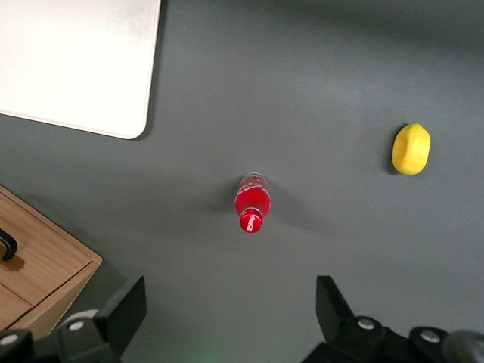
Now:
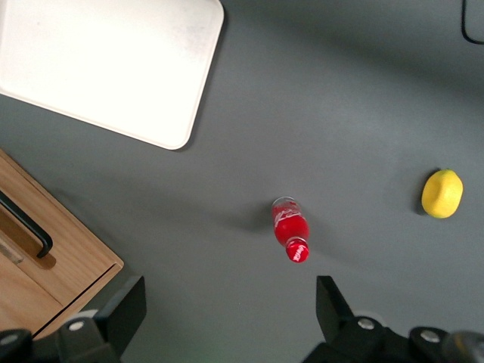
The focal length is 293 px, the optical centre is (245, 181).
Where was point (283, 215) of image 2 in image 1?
[242, 189]
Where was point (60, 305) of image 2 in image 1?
[29, 305]
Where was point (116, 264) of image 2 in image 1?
[93, 261]
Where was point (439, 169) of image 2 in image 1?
[406, 123]
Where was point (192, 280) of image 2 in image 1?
[172, 269]
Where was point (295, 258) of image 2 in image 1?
[248, 228]
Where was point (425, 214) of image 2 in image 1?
[396, 173]
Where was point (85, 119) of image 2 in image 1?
[41, 119]
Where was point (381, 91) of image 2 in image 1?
[334, 50]
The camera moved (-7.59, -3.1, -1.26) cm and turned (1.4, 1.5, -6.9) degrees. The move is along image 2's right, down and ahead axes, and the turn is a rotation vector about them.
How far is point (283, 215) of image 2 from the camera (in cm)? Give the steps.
In image 1: (242, 189)
Lens distortion: small
With the camera's turn undone = (242, 189) rotated by (-1.4, -1.5, 6.9) degrees = (233, 195)
Shift in x = 233 - 283 = -50 px
Pixels from centre = 233 - 245 = -12 px
Depth = (focal length · move right - pixels from centre · move ahead) / shift = (293 · (-7.59) - (-12) · (-1.26)) / (-50) = (-2223.87 - 15.12) / (-50) = -2238.99 / (-50) = 44.8 cm
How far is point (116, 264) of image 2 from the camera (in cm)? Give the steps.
In image 1: (93, 261)
Lens distortion: small
With the camera's turn undone = (93, 261) rotated by (-1.4, -1.5, 6.9) degrees = (73, 250)
Shift in x = 73 - 116 = -43 px
Pixels from centre = 73 - 245 = -172 px
Depth = (focal length · move right - pixels from centre · move ahead) / shift = (293 · (-7.59) - (-172) · (-1.26)) / (-43) = (-2223.87 - 216.72) / (-43) = -2440.59 / (-43) = 56.8 cm
